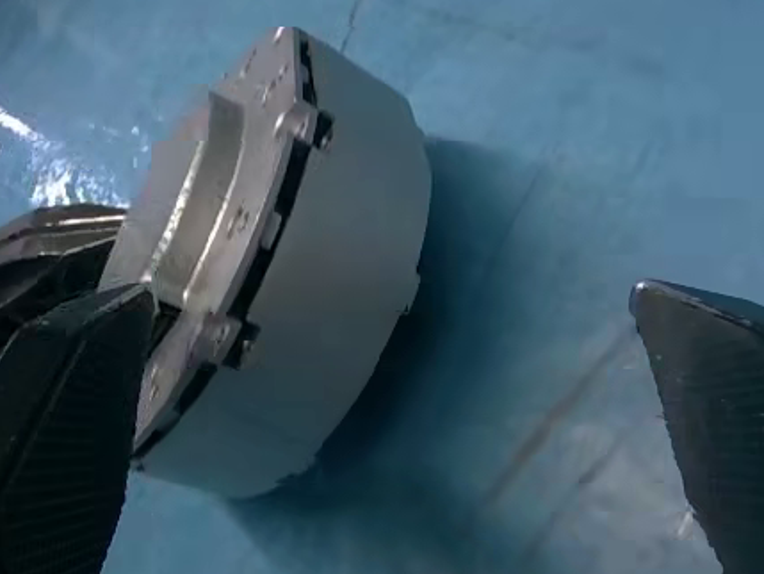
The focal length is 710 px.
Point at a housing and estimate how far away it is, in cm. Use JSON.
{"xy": [323, 278], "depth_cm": 11.8}
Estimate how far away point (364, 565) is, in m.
0.13
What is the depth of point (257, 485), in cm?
13.5
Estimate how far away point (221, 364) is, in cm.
11.3
